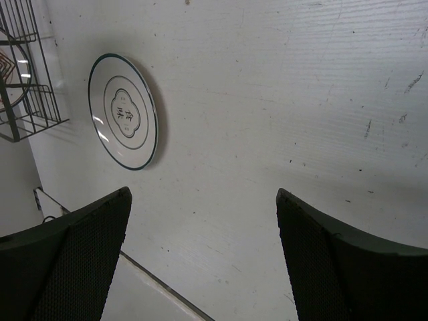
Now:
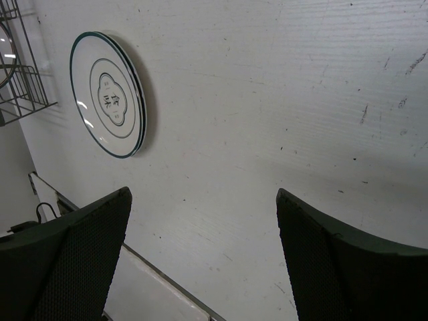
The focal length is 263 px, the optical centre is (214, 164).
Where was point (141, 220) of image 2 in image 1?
[149, 233]
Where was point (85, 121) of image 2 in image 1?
[100, 134]
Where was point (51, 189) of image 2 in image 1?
[56, 204]
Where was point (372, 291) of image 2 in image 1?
on the gripper
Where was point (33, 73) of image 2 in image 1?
[47, 92]
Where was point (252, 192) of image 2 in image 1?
[262, 204]
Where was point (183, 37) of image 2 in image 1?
[197, 59]
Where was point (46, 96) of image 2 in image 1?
[59, 113]
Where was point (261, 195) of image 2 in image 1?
[271, 206]
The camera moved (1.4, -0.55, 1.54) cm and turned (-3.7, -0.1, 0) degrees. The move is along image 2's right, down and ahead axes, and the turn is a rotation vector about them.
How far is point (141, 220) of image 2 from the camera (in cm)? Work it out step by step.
In image 1: (149, 233)
Lens distortion: small
Corrected for the turn = (149, 233) rotated by (3.7, 0.1, 0) degrees = (150, 215)
Parallax in x = 150 - 141 = 9 px, too small to triangulate
Estimated depth ~ 49.7 cm
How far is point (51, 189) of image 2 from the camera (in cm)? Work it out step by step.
In image 1: (56, 204)
Lens distortion: small
Corrected for the turn = (56, 204) rotated by (3.7, 0.1, 0) degrees = (58, 187)
Parallax in x = 58 - 51 = 7 px, too small to triangulate
Estimated depth ~ 80.5 cm
